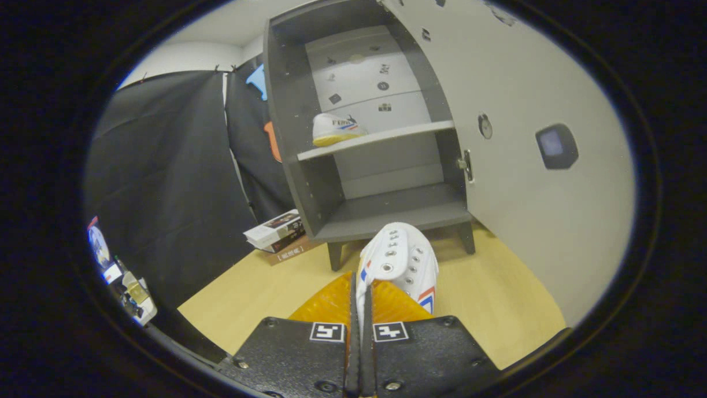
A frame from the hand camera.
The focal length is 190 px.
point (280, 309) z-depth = 0.329 m
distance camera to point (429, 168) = 0.555 m
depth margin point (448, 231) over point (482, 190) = 0.221 m
